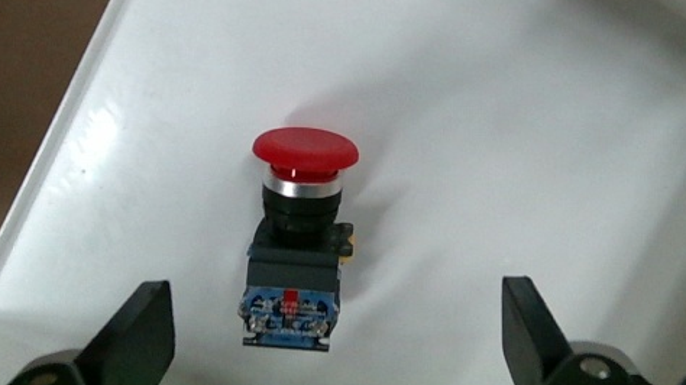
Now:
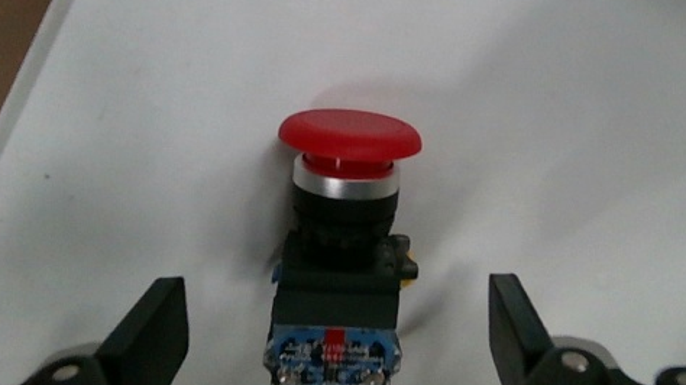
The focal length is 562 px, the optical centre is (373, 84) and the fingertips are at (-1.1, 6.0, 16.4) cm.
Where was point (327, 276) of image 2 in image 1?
[285, 252]
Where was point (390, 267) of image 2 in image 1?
[333, 247]
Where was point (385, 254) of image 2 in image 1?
[332, 237]
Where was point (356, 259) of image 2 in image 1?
[308, 240]
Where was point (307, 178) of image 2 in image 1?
[272, 181]
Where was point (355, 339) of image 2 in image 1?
[305, 298]
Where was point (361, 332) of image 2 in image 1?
[310, 293]
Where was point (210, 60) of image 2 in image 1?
[205, 86]
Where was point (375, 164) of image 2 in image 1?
[322, 172]
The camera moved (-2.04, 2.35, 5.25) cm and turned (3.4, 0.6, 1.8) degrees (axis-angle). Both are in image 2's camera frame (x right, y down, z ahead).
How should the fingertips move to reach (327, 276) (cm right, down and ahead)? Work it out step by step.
Same point in image 1: (285, 252)
Lens distortion: small
Corrected for the turn = (285, 252) rotated by (-3.4, -0.6, -1.8) degrees = (283, 292)
Parallax in x = 283 - 327 = -44 px
Pixels from centre = 283 - 373 = -90 px
Depth = (focal length * move right - pixels from centre * move ahead) / parallax = (562 * (-2.04) - (-90) * 5.25) / (-44) = (-1146.48 - (-472.5)) / (-44) = -673.98 / (-44) = 15.3 cm
Right of the camera = (x - centre x) * depth / focal length = (327 - 373) * 15.3 / 562 = -1.3 cm
Down from the camera = (y - centre y) * depth / focal length = (276 - 84) * 15.3 / 562 = 5.2 cm
From the fingertips = (right, down, depth) - fingertips = (-1.3, 5.2, 15.3) - (-1.1, 6.0, 16.4) = (-0.2, -0.8, -1.1) cm
If I closed now, would that point be between the fingertips? yes
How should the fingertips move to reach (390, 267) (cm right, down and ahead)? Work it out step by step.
Same point in image 1: (333, 247)
Lens distortion: small
Corrected for the turn = (333, 247) rotated by (-3.4, -0.6, -1.8) degrees = (332, 285)
Parallax in x = 332 - 390 = -58 px
Pixels from centre = 332 - 373 = -41 px
Depth = (focal length * move right - pixels from centre * move ahead) / parallax = (562 * (-2.04) - (-41) * 5.25) / (-58) = (-1146.48 - (-215.25)) / (-58) = -931.23 / (-58) = 16.1 cm
Right of the camera = (x - centre x) * depth / focal length = (390 - 373) * 16.1 / 562 = 0.5 cm
Down from the camera = (y - centre y) * depth / focal length = (267 - 84) * 16.1 / 562 = 5.2 cm
From the fingertips = (right, down, depth) - fingertips = (0.5, 5.2, 16.1) - (-1.1, 6.0, 16.4) = (1.6, -0.8, -0.3) cm
If I closed now, would that point be between the fingertips? yes
